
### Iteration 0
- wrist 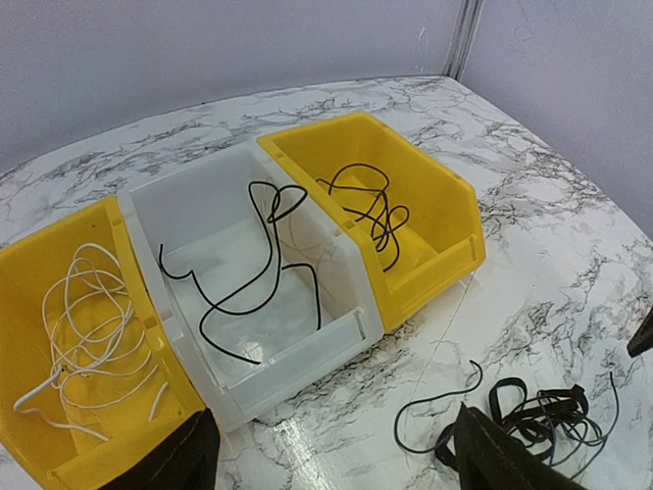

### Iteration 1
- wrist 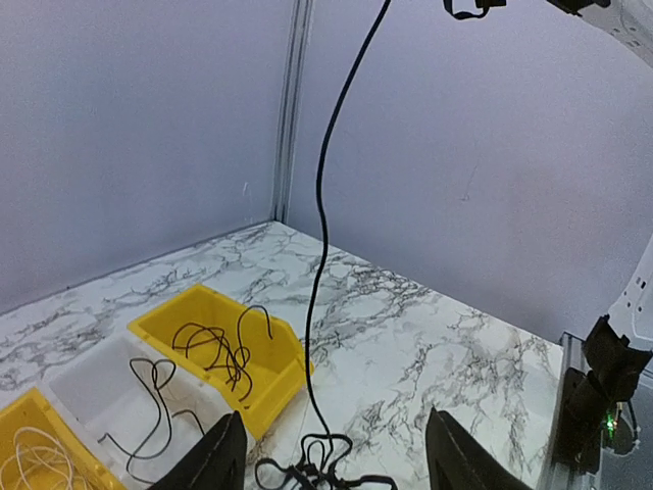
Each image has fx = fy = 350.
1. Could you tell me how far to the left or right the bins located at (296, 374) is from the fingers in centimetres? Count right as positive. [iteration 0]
-2.3
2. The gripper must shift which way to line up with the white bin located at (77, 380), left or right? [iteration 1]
left
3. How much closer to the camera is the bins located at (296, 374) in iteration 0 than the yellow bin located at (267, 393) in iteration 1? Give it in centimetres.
12.9
